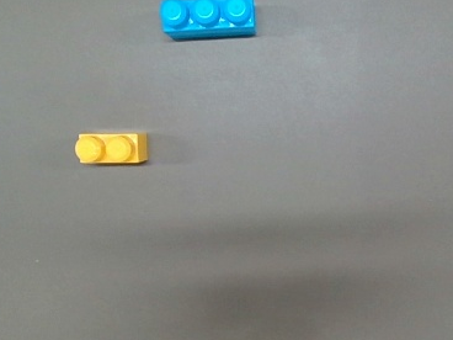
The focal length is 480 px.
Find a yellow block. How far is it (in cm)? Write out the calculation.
Pixel: (122, 147)
Edge pixels: (75, 148), (147, 148)
Apparent size = 147 - 75 = 72 px
Real size ≈ 7.3 cm
Distance from the camera = focal length * real size / apparent size = 480 * 7.3 / 72 = 48.7 cm
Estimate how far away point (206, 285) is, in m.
0.567
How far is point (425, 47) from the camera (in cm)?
53.1
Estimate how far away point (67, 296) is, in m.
0.567
